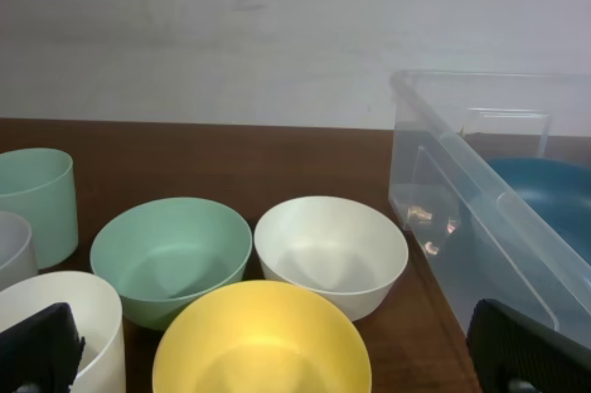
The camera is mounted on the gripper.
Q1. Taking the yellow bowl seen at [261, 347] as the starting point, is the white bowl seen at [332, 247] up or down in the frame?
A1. up

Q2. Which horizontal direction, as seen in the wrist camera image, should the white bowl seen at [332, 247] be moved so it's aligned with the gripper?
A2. left

